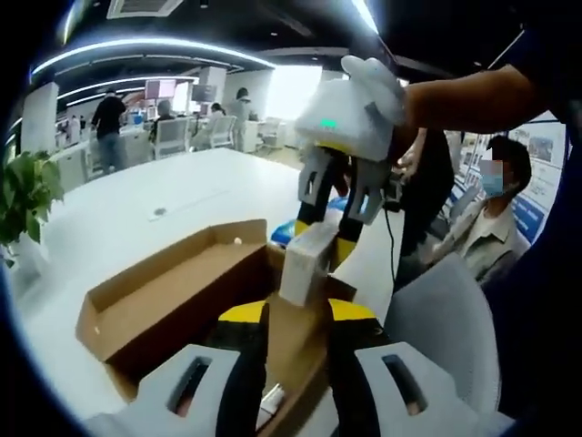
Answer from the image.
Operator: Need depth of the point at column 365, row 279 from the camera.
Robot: 38 centimeters
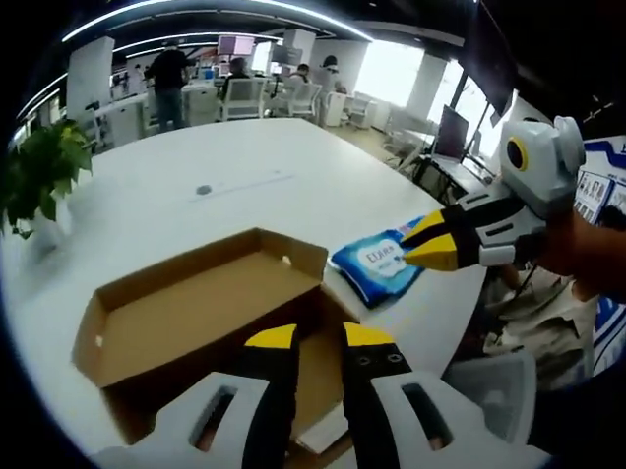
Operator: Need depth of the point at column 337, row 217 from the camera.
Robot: 47 centimeters
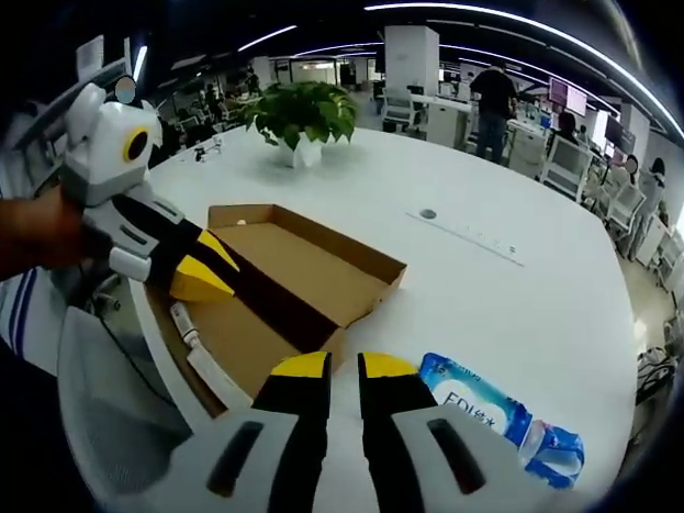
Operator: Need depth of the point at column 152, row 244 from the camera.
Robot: 12 centimeters
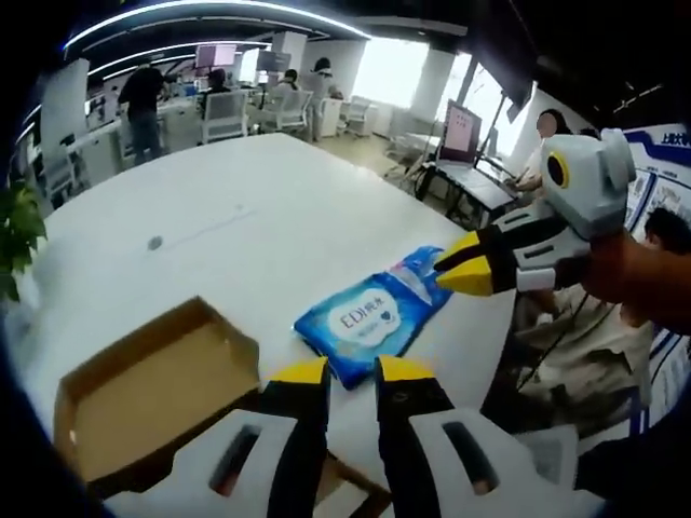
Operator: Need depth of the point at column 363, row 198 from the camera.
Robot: 62 centimeters
